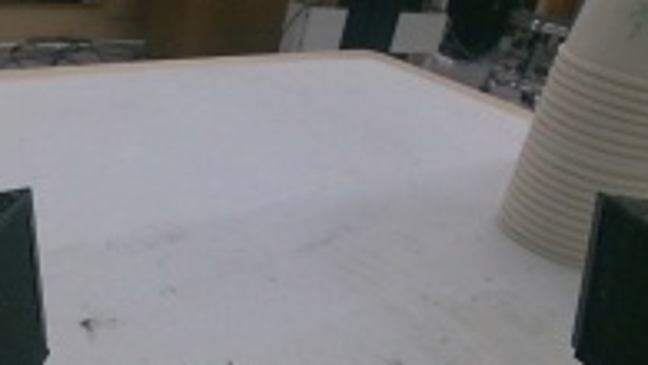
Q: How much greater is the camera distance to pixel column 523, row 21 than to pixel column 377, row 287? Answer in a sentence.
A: The distance from the camera to pixel column 523, row 21 minus the distance to pixel column 377, row 287 comes out to 138.4 in.
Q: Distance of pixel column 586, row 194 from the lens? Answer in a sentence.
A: The z-distance from the camera to pixel column 586, row 194 is 14.8 in.
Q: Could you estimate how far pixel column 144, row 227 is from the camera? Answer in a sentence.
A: Seen from the camera, pixel column 144, row 227 lies at a depth of 12.6 in.
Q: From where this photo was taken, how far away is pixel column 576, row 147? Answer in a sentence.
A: The distance from the camera to pixel column 576, row 147 is 14.7 in.
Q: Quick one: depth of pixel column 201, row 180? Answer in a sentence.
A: From the look of it, pixel column 201, row 180 is 14.9 in from the camera.
